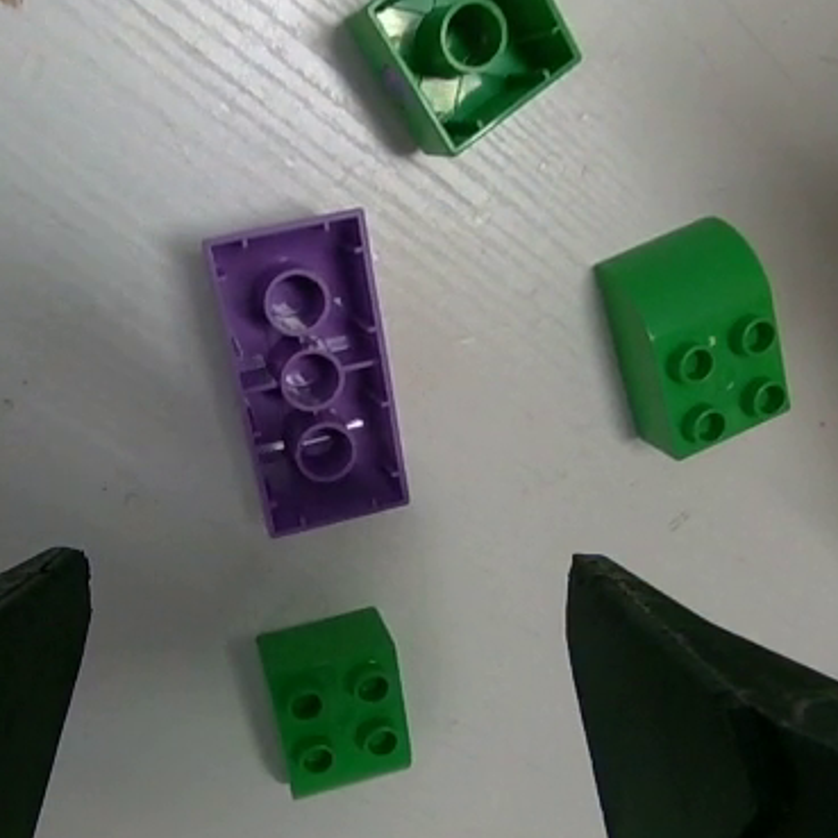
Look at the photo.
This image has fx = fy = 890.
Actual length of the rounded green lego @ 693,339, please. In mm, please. 50 mm
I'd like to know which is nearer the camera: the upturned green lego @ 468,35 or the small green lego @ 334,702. the upturned green lego
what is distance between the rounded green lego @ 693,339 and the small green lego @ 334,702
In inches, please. 5 in
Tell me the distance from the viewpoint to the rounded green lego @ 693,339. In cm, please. 20 cm
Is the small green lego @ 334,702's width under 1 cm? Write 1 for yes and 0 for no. 0
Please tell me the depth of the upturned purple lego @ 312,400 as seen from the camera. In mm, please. 183 mm
